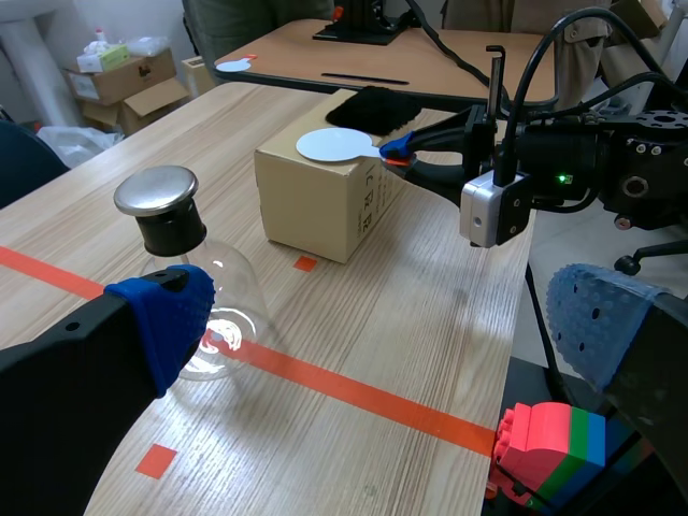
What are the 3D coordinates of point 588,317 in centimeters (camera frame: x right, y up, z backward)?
(5.3, -1.1, -9.3)

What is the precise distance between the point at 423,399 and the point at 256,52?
0.867 meters

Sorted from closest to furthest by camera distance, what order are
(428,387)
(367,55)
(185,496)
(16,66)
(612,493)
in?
(612,493) < (185,496) < (428,387) < (367,55) < (16,66)

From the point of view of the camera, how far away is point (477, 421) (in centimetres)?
30.4

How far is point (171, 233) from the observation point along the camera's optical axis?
0.260 meters

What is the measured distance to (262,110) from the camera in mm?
705

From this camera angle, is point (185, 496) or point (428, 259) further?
point (428, 259)

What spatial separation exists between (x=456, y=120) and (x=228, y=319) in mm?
235

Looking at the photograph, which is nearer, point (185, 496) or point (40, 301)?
point (185, 496)

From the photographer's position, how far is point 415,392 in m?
0.322

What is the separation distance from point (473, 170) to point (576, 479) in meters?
0.221

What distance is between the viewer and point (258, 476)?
27.8 centimetres

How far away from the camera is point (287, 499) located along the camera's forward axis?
0.877 feet

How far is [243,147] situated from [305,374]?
1.299ft

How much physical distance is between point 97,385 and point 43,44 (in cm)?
252.2

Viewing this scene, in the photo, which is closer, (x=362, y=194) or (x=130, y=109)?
(x=362, y=194)

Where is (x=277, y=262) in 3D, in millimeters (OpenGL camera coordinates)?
(-71, 4, -431)

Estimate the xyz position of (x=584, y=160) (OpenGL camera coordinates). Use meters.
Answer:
(0.166, 0.075, -0.293)

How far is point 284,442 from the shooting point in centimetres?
29.5

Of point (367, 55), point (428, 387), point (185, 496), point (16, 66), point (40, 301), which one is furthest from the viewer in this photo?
point (16, 66)

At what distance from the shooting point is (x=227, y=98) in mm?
744

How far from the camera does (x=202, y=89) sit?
1885mm

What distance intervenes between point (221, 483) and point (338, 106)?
1.219 ft
